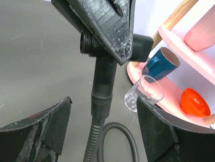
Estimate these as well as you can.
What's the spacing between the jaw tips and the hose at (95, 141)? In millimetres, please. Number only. 46
